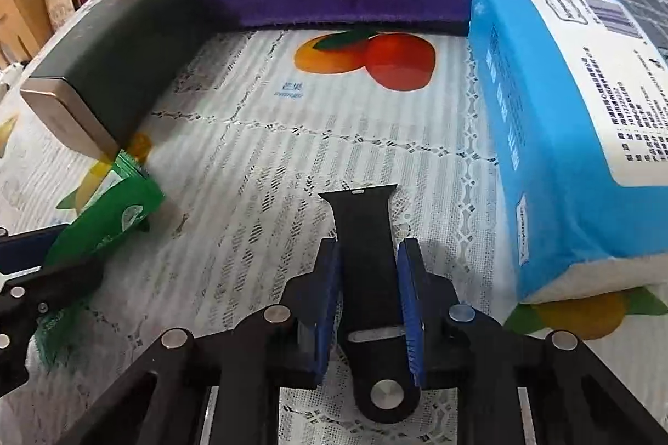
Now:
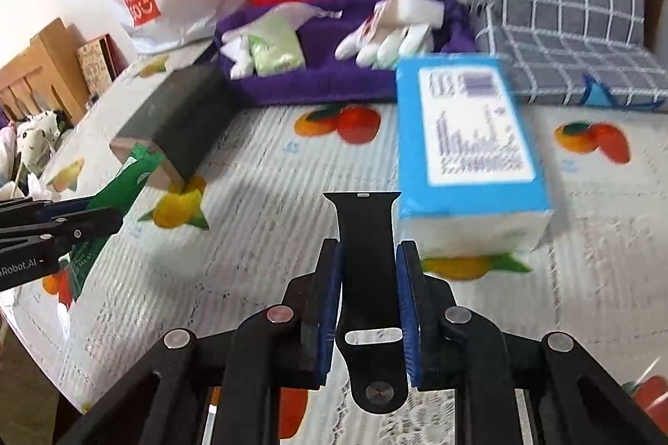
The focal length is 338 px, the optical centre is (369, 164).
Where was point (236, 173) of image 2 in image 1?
[198, 129]
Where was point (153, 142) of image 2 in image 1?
[65, 81]
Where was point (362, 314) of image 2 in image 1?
on the gripper
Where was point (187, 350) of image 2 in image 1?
on the gripper
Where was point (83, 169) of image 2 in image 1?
[15, 127]
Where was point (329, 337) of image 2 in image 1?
on the gripper
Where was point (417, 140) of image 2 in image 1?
[561, 87]
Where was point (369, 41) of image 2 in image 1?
out of view
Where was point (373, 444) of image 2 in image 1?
out of view
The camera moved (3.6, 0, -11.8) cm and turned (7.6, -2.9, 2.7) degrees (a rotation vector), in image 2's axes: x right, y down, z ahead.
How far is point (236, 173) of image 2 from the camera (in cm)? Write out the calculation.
Same point in image 1: (198, 129)
Lens distortion: too large to triangulate
Depth by eye ~ 29.1 cm
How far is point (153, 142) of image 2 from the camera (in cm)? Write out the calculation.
Same point in image 1: (65, 81)
Lens distortion: too large to triangulate
Depth by eye ~ 24.3 cm
